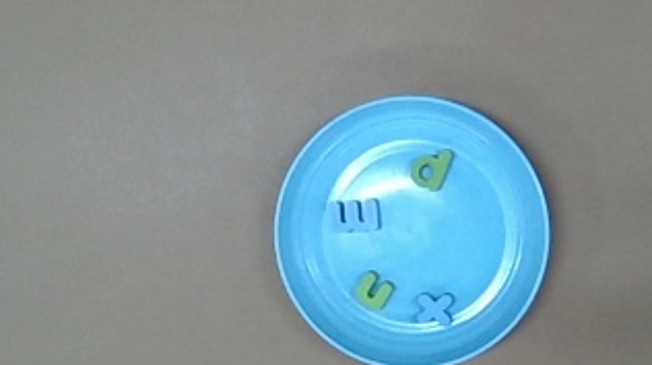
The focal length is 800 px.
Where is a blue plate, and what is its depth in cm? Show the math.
Location: (409, 213)
Edges: (275, 234), (547, 234)
Size in pixels = 547 - 275 = 272 px
Physical size ~ 19.9 cm
Depth = focal length * physical size / size in pixels = 800 * 19.9 / 272 = 58.5 cm
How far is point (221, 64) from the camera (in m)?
0.613
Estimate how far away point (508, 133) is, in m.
0.592
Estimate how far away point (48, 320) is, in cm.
64.4
